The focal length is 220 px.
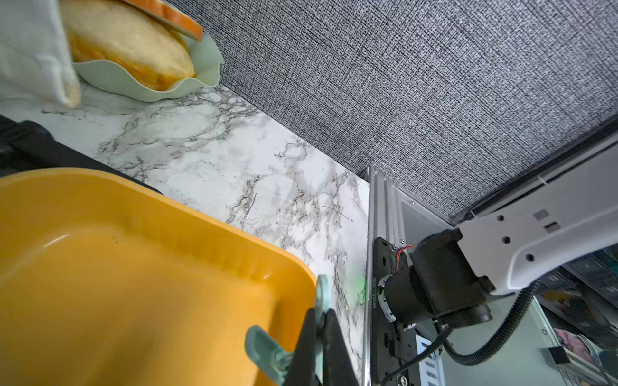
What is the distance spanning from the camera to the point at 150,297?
181mm

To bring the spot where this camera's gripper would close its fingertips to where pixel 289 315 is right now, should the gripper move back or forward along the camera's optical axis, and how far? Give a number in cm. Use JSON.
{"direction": "forward", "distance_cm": 12.4}

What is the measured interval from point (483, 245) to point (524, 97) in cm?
37.6

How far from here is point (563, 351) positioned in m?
0.46

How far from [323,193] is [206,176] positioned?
0.19 meters

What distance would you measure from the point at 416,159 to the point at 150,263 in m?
0.52

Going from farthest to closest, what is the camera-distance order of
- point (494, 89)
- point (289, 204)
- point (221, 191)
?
1. point (494, 89)
2. point (289, 204)
3. point (221, 191)

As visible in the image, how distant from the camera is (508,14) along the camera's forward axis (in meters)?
0.34

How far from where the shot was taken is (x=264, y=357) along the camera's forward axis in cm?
10.2

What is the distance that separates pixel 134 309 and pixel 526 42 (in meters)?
0.61

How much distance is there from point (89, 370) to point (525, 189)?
69.7 cm

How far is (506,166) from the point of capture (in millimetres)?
478

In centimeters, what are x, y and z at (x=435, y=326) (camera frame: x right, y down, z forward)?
(18.6, 18.9, 33.6)

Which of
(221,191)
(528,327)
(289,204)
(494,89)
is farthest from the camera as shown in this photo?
(528,327)

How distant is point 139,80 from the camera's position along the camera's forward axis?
26.8 centimetres

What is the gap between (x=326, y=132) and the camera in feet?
1.65

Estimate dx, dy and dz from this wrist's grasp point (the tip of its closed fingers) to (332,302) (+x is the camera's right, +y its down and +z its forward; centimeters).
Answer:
(2.1, 7.5, 17.8)

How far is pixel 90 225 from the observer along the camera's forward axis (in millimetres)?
179

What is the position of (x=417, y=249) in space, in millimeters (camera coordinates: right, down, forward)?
(117, 57, 250)

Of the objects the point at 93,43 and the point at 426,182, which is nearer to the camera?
the point at 93,43

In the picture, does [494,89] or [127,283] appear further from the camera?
[494,89]

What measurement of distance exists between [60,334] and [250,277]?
0.434ft

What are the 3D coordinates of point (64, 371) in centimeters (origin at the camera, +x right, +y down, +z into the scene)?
(-16.3, 10.5, 13.9)

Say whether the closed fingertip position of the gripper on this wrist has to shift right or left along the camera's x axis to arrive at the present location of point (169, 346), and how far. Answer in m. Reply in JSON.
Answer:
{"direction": "left", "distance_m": 0.117}

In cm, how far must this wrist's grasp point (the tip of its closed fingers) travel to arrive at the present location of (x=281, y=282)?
14.0

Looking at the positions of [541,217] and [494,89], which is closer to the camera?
[541,217]

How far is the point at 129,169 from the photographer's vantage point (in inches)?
9.08
